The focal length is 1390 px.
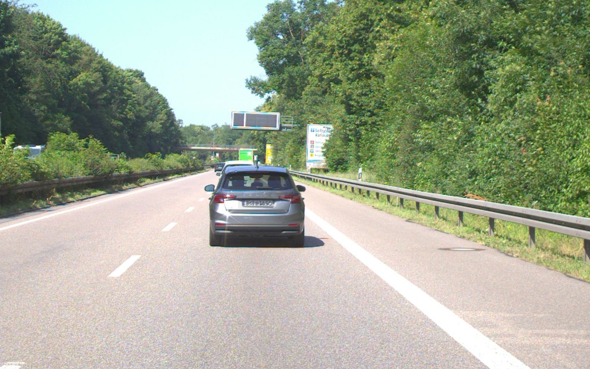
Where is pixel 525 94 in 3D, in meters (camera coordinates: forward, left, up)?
(38.30, -6.30, 2.44)

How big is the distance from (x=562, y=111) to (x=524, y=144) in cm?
306

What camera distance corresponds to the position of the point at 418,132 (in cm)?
5745

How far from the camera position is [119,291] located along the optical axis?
52.4 feet

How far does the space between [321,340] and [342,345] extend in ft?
1.35

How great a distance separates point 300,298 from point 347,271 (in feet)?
11.9

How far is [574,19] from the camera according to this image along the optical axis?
36305mm

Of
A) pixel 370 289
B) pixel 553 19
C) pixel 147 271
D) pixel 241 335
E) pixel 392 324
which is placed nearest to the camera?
pixel 241 335

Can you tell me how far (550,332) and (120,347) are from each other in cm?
393

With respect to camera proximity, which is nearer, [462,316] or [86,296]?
[462,316]

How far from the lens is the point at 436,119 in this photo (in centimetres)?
5525

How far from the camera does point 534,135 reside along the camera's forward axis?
36216 mm

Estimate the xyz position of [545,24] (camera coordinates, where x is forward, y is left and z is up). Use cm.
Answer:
(3628, -648, 412)

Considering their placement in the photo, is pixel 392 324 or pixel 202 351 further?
pixel 392 324

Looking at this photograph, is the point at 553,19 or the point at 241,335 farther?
the point at 553,19

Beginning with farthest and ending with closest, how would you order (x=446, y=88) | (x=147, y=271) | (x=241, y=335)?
(x=446, y=88), (x=147, y=271), (x=241, y=335)

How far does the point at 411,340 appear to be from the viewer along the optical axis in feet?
39.3

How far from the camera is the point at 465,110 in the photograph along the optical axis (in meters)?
51.0

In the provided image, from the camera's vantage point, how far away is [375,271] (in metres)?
19.2

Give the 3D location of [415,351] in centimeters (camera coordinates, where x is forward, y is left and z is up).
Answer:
(1124, -97, -133)

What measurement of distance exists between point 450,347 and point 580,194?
17259 mm

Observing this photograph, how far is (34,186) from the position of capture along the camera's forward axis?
1702 inches

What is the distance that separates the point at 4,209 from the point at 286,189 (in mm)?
14544
